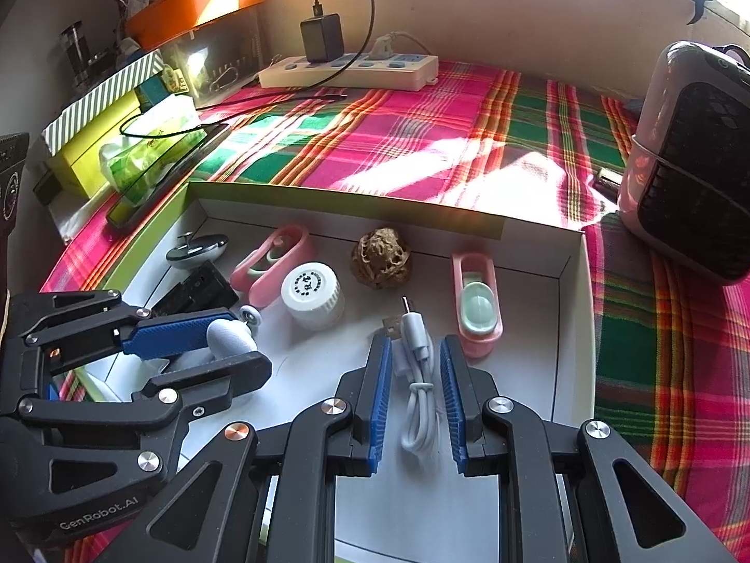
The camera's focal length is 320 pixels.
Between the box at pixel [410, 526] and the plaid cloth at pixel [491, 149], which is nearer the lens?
box
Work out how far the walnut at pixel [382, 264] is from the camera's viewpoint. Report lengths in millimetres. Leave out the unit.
136
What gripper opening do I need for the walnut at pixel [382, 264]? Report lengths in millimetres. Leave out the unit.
26
